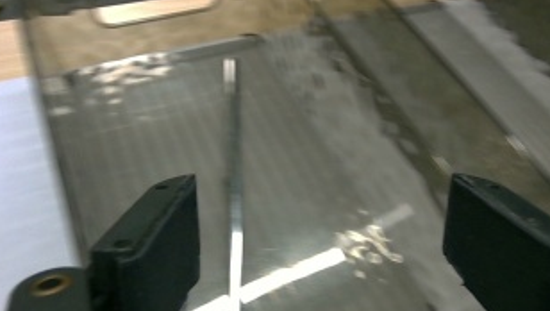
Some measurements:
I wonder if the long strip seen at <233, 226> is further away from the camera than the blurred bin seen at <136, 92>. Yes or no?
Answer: no
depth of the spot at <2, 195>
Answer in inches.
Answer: about 8.8 in
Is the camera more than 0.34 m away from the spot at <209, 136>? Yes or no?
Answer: no
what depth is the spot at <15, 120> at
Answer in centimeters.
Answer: about 25.3 cm
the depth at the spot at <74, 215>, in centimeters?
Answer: about 14.3 cm
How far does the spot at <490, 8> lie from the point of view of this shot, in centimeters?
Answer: about 34.5 cm
